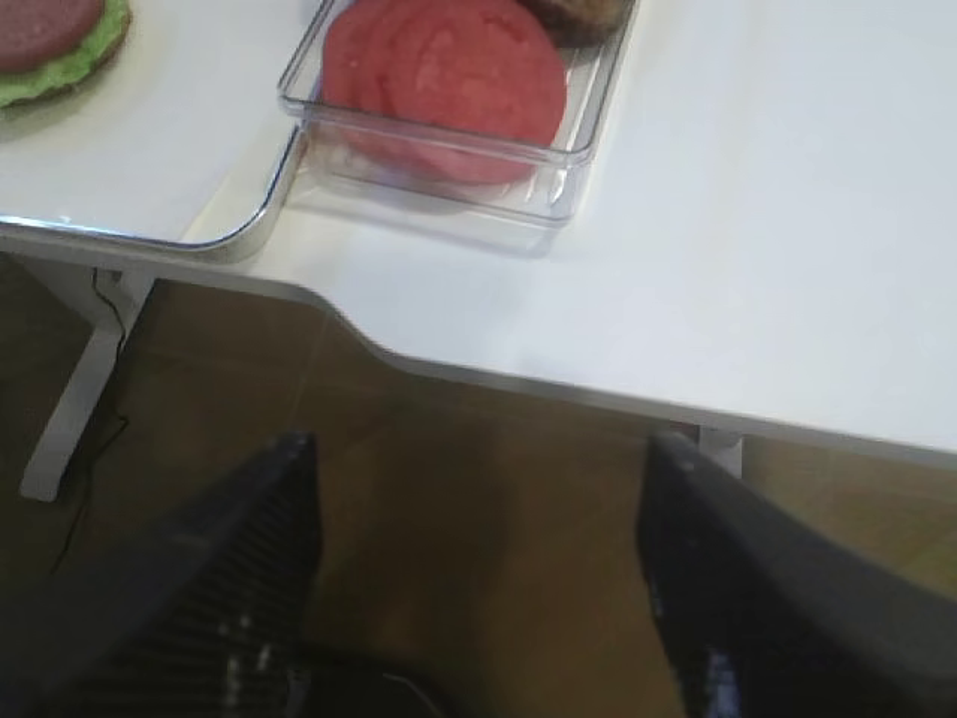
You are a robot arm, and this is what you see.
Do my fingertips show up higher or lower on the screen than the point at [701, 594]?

higher

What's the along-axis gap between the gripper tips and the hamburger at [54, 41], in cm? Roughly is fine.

roughly 27 centimetres

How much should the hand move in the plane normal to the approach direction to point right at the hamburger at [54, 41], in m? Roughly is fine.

0.20 metres to the left / 0.07 metres up

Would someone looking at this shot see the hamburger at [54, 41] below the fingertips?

no

